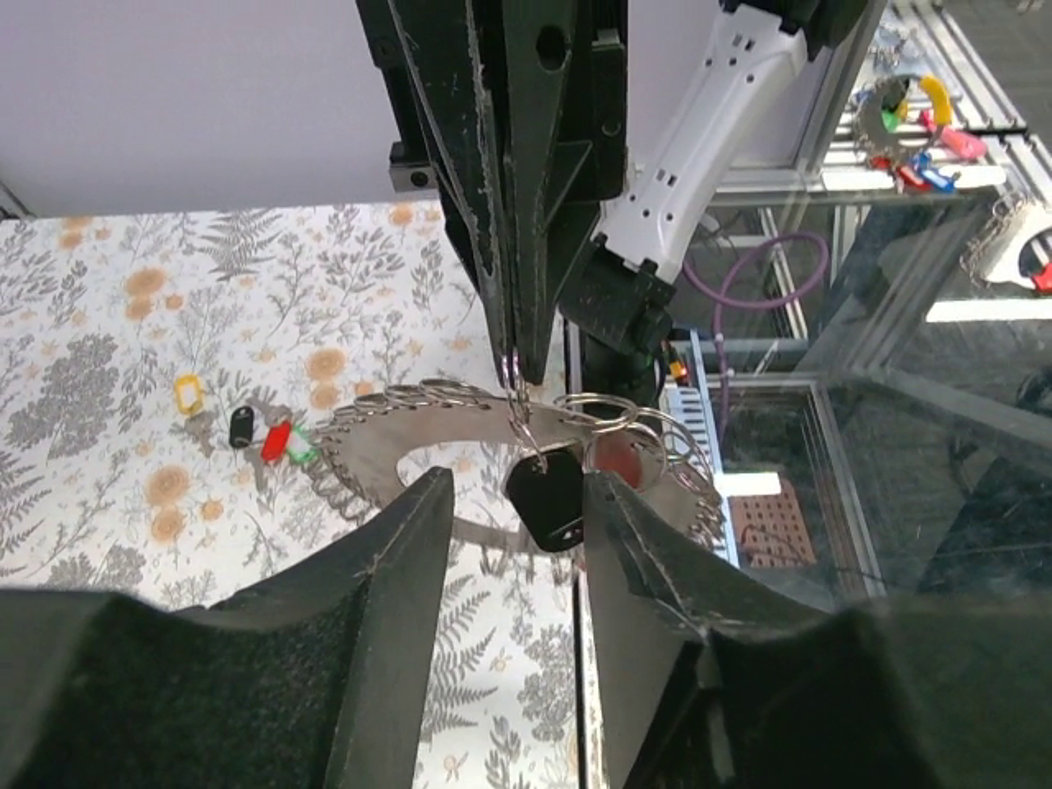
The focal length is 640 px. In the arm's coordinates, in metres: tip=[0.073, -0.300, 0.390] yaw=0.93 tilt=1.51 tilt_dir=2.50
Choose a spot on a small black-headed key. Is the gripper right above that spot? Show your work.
Small black-headed key: pixel (546, 500)
Spot straight below the gripper: (541, 743)
Offset right in the image ~ 0.008 m
Offset up in the image ~ 0.006 m
Image right, in the arm's axes = (cos(yaw), sin(yaw)) = (cos(0.93), sin(0.93)) = (0.598, 0.802)
Image up, in the arm's axes = (-sin(yaw), cos(yaw)) = (-0.802, 0.598)
Move = offset right * image right + offset up * image up = 0.008 * (0.598, 0.802) + 0.006 * (-0.802, 0.598) = (0.000, 0.010) m
Goal = tip + move = (0.073, -0.300) + (0.000, 0.010) = (0.073, -0.290) m
Distance to move = sqrt(0.000**2 + 0.010**2) = 0.010 m
Lined up (within 0.02 m)? 0.010 < 0.02, so yes
